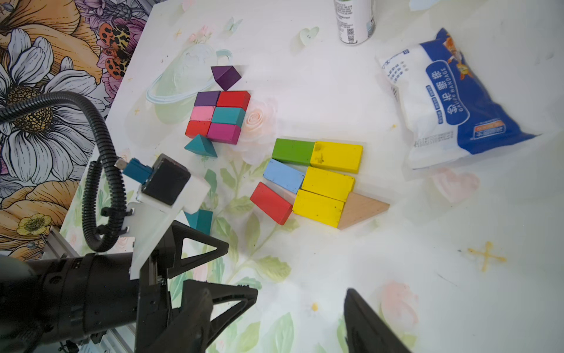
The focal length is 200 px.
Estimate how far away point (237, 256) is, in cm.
29.7
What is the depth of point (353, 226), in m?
0.24
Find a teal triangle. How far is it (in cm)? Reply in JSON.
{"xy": [199, 146], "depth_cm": 34.4}
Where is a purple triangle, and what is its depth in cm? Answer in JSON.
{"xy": [226, 76], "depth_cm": 36.3}
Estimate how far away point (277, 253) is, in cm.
27.1
